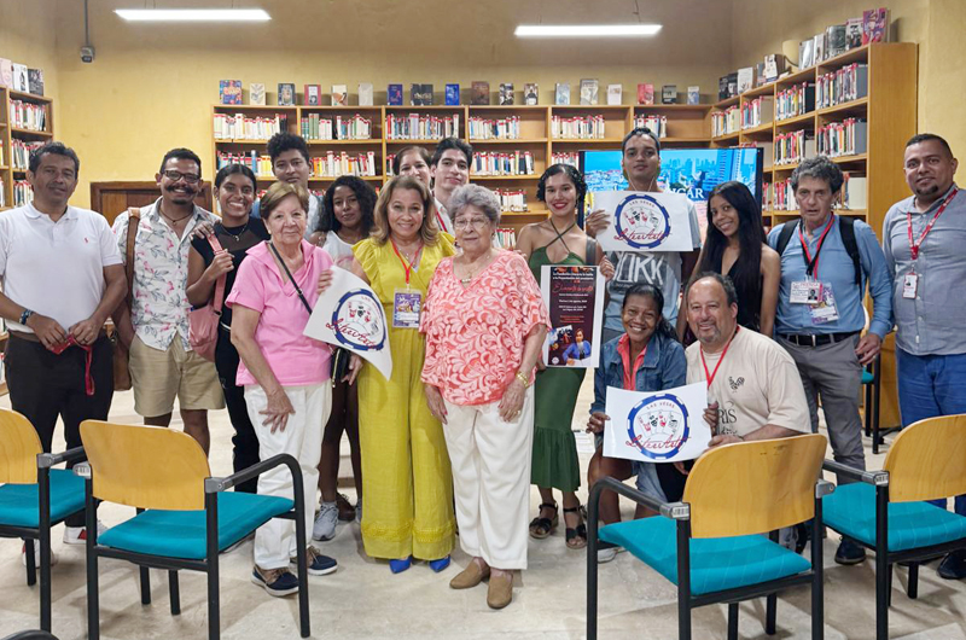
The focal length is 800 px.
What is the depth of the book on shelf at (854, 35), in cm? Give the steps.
Opposite edges: (854, 18), (854, 48)
Real size ~ 24.2 cm
Apparent size = 48 - 18 = 30 px
Depth = focal length * real size / apparent size = 800 * 24.2 / 30 = 645.3 cm
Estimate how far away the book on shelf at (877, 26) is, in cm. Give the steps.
Opposite edges: (875, 8), (875, 42)
Real size ~ 26.8 cm
Apparent size = 42 - 8 = 34 px
Depth = focal length * real size / apparent size = 800 * 26.8 / 34 = 630.6 cm
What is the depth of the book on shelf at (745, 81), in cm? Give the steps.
Opposite edges: (745, 67), (745, 91)
Real size ~ 26.4 cm
Apparent size = 91 - 67 = 24 px
Depth = focal length * real size / apparent size = 800 * 26.4 / 24 = 880.0 cm
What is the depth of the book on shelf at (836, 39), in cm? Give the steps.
Opposite edges: (835, 25), (835, 56)
Real size ~ 26.1 cm
Apparent size = 56 - 25 = 31 px
Depth = focal length * real size / apparent size = 800 * 26.1 / 31 = 673.5 cm
